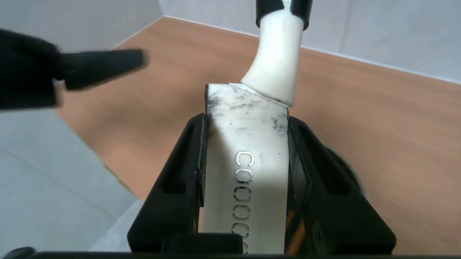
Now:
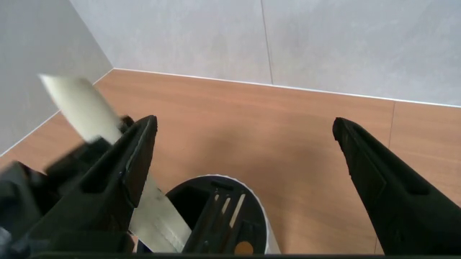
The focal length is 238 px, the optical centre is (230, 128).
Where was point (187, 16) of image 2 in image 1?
out of view
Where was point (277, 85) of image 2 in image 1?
[344, 55]
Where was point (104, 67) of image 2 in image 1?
[156, 13]
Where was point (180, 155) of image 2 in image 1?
hidden
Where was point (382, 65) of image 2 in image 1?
out of view
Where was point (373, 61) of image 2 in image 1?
out of view
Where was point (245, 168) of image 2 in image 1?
hidden
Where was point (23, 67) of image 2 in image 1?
[78, 0]
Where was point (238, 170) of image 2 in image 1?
hidden
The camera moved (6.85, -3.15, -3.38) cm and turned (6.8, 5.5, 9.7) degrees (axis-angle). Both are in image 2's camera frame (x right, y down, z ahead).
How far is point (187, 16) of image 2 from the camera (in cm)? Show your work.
Same point in image 1: out of view, so can't triangulate
Estimated depth ~ 66.7 cm
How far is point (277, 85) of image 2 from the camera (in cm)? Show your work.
Same point in image 1: (344, 55)
Lens distortion: small
Corrected for the turn = (344, 55) rotated by (-6.8, -5.5, -9.7) degrees = (304, 72)
Disparity in x = 304 - 277 = 27 px
Pixels from centre = 304 - 230 = 74 px
Depth = (focal length * move right - pixels from centre * move ahead) / disparity = (238 * 6.85 - 74 * (-3.38)) / 27 = (1630.3 - (-250.12)) / 27 = 1880.42 / 27 = 69.6 cm
